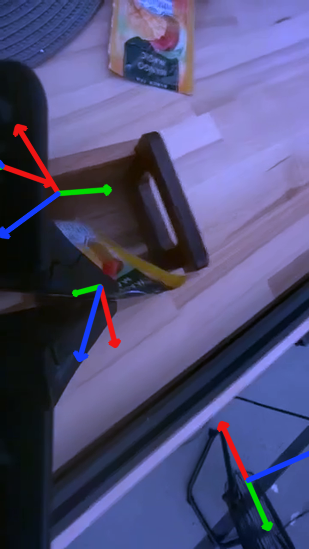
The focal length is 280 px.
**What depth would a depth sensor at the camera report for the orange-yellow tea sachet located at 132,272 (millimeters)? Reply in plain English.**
Its depth is about 127 mm.

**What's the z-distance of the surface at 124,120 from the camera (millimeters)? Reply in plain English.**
It's roughly 192 mm from the lens.

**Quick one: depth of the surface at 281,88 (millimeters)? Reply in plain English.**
Its depth is about 241 mm.

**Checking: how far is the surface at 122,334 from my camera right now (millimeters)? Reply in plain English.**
The camera is 182 mm from the surface at 122,334.

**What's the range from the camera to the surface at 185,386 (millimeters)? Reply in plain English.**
The depth is 180 mm.

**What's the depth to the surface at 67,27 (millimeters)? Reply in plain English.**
It's about 181 mm away.

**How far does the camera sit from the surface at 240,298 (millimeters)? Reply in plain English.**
Close to 213 mm.

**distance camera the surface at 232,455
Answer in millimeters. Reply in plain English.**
1121 mm, roughly.

